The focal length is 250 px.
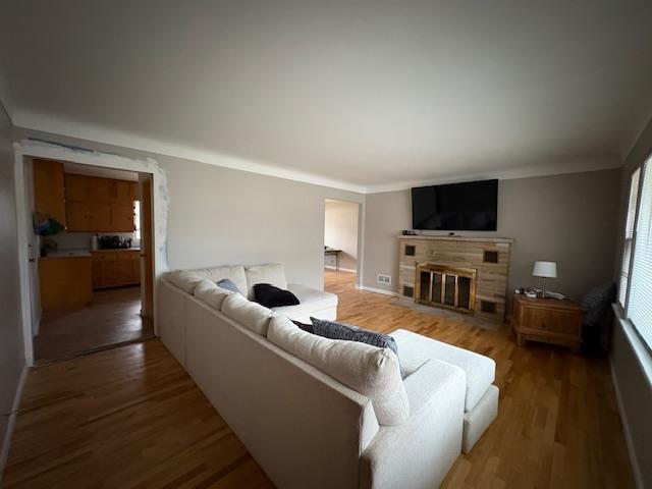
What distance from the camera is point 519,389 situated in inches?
89.5

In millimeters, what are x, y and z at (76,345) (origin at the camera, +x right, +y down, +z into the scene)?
(-2731, 1111, 2791)

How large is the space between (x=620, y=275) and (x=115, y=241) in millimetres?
8315

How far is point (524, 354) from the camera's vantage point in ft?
9.66

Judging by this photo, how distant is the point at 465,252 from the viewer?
436cm

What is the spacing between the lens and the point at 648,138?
6.68ft

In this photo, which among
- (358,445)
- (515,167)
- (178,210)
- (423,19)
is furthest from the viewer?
(515,167)

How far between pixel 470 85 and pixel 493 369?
199 centimetres

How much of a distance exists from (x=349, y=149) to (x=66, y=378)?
3.60 metres

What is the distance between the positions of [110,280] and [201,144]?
4.21 m

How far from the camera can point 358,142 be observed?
2.86 m

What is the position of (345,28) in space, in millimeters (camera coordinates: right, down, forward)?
(97, -1056, 1242)

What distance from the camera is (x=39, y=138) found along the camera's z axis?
7.84 feet

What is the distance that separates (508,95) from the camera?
5.91ft

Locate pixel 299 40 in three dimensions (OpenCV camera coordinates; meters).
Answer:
(-0.14, -1.07, 1.34)

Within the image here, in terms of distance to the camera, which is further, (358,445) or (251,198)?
(251,198)

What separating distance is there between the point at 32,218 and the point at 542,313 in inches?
257

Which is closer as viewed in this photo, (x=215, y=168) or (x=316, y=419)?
(x=316, y=419)

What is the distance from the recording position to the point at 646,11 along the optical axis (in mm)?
1097

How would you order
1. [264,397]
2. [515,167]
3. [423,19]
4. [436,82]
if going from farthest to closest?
[515,167], [436,82], [264,397], [423,19]

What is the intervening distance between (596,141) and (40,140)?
18.1 ft

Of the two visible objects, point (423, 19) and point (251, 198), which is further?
point (251, 198)

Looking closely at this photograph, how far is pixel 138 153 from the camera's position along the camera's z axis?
115 inches
